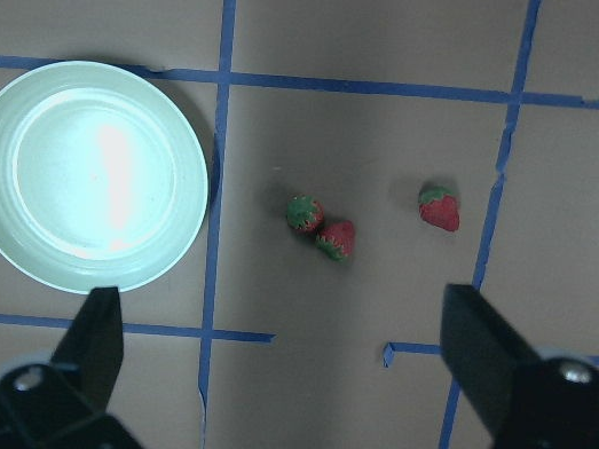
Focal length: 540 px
I'm curious how wide the strawberry seen at 436,202 is.
0.029 m
